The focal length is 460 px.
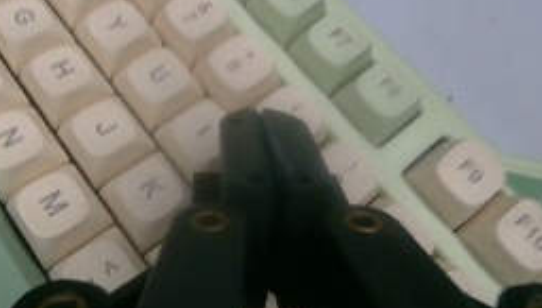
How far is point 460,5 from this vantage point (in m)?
0.21

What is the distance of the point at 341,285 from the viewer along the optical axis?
69mm

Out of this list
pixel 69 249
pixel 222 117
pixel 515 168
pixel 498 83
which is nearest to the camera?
pixel 69 249

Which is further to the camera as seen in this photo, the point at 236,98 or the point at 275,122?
the point at 236,98

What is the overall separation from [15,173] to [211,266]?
5.8cm

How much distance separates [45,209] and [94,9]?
56 millimetres

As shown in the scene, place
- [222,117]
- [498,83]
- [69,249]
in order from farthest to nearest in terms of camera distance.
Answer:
[498,83] > [222,117] > [69,249]

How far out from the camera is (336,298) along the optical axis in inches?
2.81

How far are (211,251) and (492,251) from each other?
0.08 m

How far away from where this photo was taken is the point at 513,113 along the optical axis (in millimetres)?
187

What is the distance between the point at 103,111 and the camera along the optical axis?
10.6 cm

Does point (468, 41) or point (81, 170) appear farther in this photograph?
point (468, 41)

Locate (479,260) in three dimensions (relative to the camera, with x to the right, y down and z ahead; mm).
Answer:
(50, 26, 119)

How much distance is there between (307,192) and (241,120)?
30mm

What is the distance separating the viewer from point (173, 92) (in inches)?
4.42

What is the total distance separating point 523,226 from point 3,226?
4.66 inches

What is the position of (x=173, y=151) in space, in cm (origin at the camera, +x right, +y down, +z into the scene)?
(-2.4, -0.1, 10.9)

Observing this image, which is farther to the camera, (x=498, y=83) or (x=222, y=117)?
(x=498, y=83)

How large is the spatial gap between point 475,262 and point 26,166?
0.11 metres

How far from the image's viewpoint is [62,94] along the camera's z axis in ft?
0.34

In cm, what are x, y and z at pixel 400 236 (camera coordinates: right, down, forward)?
(1.9, 1.2, 7.2)

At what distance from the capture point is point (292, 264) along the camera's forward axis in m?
0.08

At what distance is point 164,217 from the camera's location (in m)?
0.10
